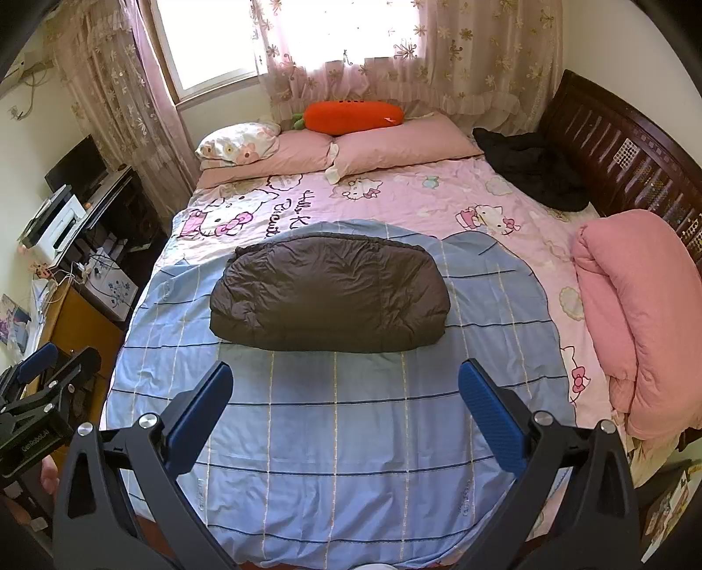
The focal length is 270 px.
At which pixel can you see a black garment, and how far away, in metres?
[531, 169], 0.795 metres

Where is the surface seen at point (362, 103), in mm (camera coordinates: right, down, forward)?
(75, -897, 1103)

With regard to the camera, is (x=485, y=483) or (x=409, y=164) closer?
(x=485, y=483)

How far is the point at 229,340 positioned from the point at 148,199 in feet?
5.156

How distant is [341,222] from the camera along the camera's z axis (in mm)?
867

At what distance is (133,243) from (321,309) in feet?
6.133

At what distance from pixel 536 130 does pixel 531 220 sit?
87.9 cm

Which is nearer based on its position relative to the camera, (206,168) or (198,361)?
(198,361)

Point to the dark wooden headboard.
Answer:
[623,154]

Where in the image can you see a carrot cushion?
(351, 116)

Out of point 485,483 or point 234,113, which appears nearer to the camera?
point 485,483

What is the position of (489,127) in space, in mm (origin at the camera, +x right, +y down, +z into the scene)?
(772, -860, 1124)

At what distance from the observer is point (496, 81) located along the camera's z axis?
921 mm

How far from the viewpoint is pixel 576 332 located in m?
0.526

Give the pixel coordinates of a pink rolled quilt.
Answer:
[641, 316]

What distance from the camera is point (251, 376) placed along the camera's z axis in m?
0.600

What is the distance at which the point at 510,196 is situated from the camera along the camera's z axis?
85.1cm

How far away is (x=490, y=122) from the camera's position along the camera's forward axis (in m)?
1.102

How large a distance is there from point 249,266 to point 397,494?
2.065ft

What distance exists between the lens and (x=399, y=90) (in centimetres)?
107.0

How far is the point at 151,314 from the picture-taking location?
732 mm
